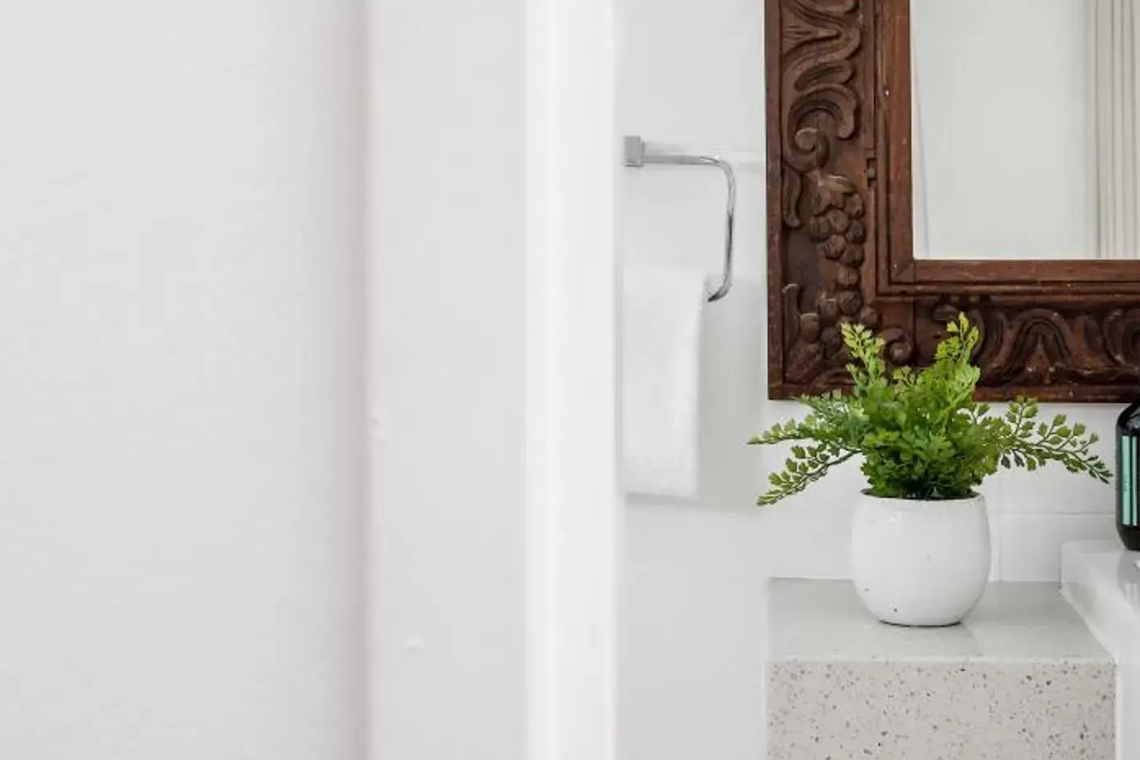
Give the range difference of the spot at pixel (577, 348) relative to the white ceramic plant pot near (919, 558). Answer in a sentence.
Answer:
I'd say -83.1 cm.
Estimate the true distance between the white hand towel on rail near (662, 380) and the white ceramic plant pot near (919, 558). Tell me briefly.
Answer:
Around 27.4 cm.
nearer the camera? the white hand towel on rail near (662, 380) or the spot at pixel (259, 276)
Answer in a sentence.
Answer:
The spot at pixel (259, 276) is nearer.
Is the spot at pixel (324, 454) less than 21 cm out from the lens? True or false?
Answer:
False.
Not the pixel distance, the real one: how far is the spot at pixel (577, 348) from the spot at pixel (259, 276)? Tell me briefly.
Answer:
Roughly 9.2 cm.
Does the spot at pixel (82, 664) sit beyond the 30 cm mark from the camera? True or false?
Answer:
True.
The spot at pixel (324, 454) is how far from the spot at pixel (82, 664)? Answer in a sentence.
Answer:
It comes to 9.0 cm.
